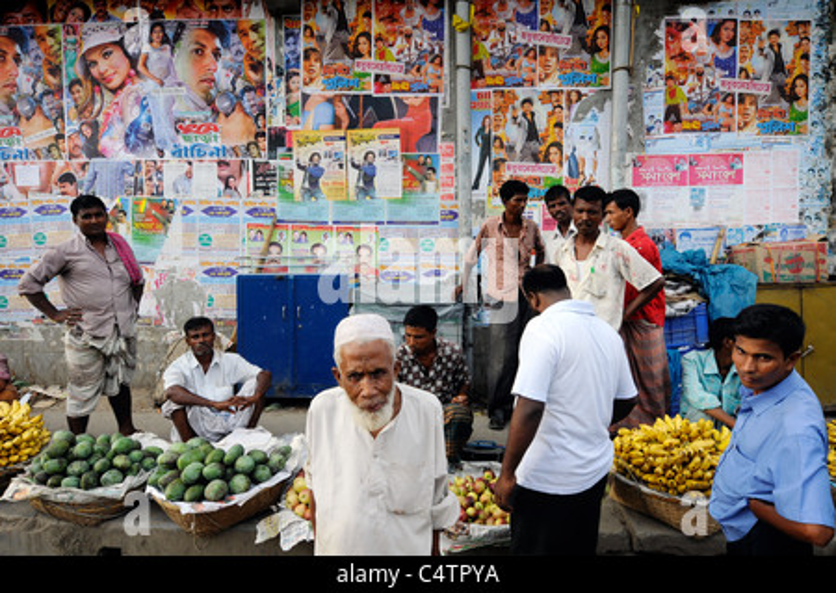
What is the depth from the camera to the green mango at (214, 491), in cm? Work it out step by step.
Edge pixels: (204, 490), (228, 490)
True size across the view ≈ 12.6 cm
Apparent size = 228 - 204 = 24 px
Focal length ≈ 560 px
Depth = focal length × true size / apparent size = 560 × 12.6 / 24 = 294.0 cm
